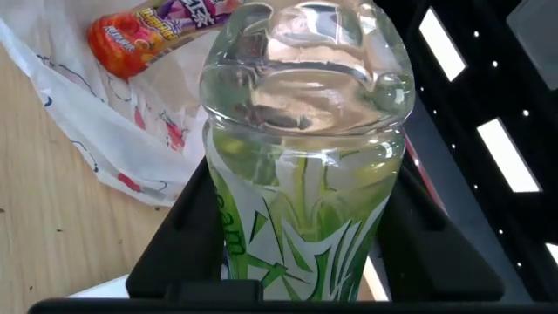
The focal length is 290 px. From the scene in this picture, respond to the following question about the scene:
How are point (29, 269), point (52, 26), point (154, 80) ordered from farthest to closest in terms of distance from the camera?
point (154, 80)
point (52, 26)
point (29, 269)

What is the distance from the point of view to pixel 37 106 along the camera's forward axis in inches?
8.65

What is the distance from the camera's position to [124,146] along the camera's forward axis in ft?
0.819

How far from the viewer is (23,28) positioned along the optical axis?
21.5 centimetres

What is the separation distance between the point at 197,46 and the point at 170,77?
0.213 feet

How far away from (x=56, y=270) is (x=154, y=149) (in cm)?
12.4

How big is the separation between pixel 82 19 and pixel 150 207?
0.216 m

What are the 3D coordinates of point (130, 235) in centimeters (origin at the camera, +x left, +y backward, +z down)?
(13.0, -25.5, 7.0)

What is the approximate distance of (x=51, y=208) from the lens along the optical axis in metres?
0.198

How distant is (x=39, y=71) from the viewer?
19.3cm

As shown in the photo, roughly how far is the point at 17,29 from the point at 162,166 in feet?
0.481

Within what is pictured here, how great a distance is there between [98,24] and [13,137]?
18.0cm

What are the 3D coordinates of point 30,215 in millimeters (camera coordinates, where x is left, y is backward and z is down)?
(157, -184, 38)

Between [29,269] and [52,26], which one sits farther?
[52,26]

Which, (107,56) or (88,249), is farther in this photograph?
(107,56)

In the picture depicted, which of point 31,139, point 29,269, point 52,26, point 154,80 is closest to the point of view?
point 29,269

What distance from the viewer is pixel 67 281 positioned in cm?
18.8

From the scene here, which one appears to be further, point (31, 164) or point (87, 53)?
point (87, 53)

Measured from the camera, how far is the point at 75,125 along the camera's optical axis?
216 millimetres

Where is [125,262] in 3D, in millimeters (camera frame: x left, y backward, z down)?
(125, -237, 87)

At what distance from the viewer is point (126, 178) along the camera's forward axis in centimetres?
25.7

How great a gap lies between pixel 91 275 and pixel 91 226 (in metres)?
0.037

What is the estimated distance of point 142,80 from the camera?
0.398 meters
